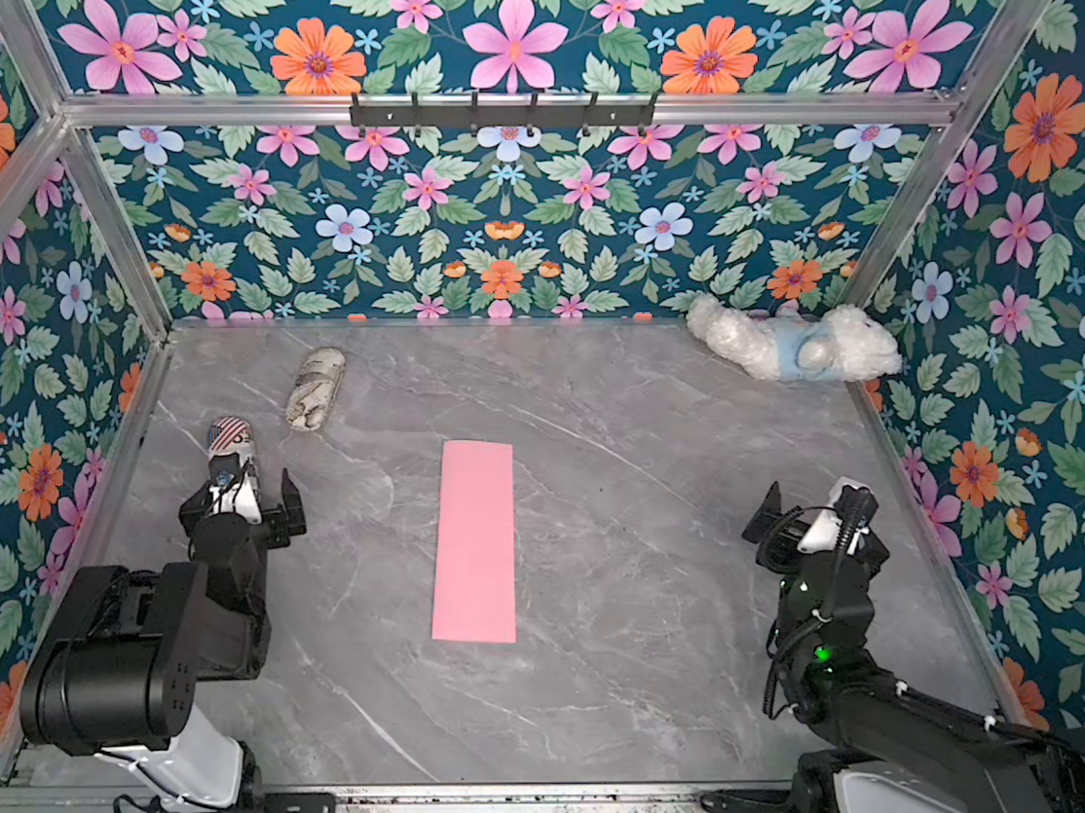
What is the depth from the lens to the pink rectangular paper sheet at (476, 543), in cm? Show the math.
True span: about 10.7 cm
Edges: (436, 543), (515, 543)
Apparent span = 515 - 436 = 79 px
Focal length: about 710 px
Distance = focal length * true span / apparent span = 710 * 10.7 / 79 = 96.2 cm
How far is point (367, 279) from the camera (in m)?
1.193
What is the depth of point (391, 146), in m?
1.008
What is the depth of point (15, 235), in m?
0.899
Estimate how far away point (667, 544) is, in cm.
97.3
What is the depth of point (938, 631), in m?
0.892
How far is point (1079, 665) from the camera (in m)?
0.795
